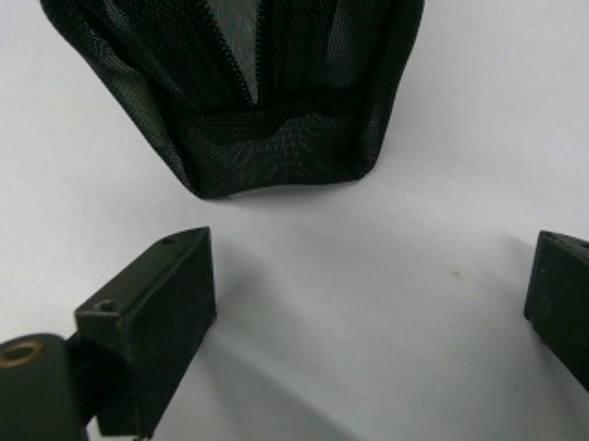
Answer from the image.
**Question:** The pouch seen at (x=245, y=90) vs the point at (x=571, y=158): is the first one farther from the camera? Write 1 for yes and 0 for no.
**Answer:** 0

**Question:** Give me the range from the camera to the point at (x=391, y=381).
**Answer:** about 92 millimeters

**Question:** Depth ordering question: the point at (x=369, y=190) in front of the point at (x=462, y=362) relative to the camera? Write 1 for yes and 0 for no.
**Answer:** 0

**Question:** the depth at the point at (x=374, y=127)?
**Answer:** about 98 millimeters

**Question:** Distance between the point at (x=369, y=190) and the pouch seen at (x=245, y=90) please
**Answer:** about 51 millimeters

